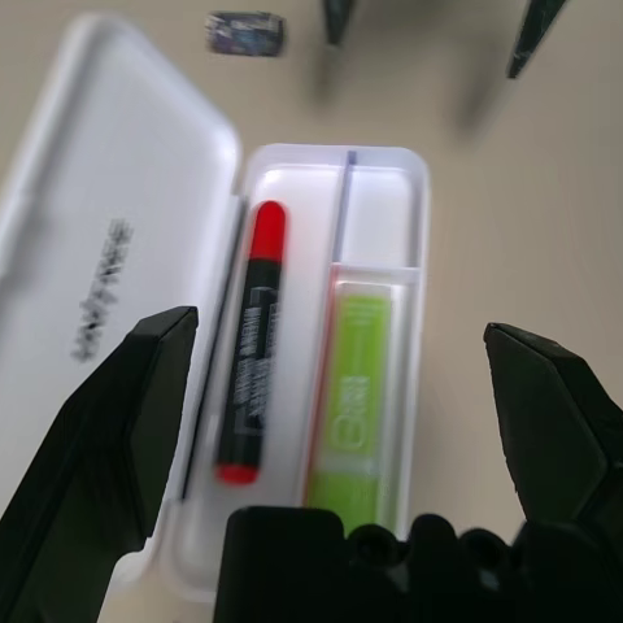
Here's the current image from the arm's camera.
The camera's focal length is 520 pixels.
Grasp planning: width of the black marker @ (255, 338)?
15 mm

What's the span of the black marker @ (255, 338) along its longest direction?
124 mm

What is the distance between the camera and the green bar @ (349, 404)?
202 mm

